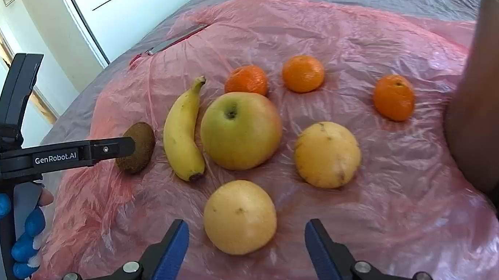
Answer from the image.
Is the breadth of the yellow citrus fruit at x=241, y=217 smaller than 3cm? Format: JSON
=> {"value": false}
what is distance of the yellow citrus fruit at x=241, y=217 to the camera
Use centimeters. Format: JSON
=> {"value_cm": 13.6}
